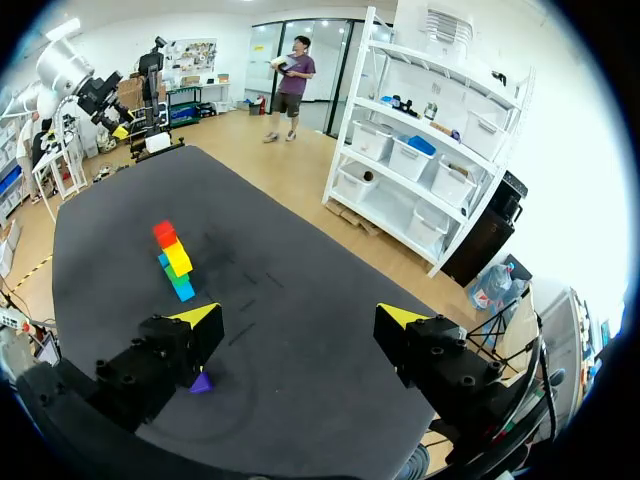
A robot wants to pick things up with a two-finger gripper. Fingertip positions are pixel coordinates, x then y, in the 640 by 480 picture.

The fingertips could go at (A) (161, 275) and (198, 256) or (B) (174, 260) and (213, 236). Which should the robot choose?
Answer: A

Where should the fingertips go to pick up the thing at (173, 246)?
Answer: [[152, 259], [191, 237]]

